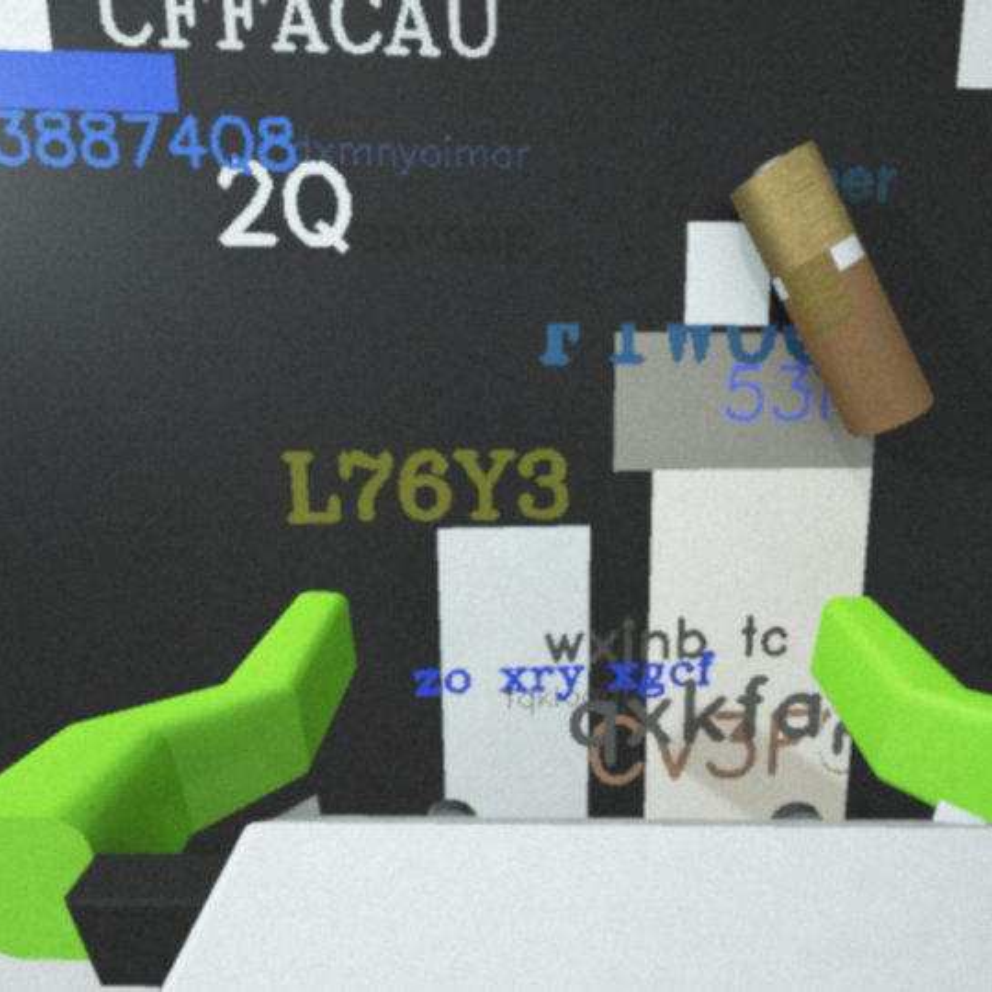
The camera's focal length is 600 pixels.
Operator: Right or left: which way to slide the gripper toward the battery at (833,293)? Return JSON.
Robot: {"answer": "right"}
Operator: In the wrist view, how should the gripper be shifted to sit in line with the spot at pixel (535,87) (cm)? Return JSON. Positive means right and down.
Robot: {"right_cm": -1.0, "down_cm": -10.9}
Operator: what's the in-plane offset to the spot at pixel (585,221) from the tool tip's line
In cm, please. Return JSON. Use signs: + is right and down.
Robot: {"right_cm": 0.2, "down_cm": -7.8}
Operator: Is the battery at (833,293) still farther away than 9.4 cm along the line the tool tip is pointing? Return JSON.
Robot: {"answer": false}
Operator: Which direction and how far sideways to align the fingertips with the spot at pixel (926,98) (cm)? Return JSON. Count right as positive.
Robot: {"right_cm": 9.2}
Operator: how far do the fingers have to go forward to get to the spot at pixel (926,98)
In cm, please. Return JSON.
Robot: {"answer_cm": 8.5}
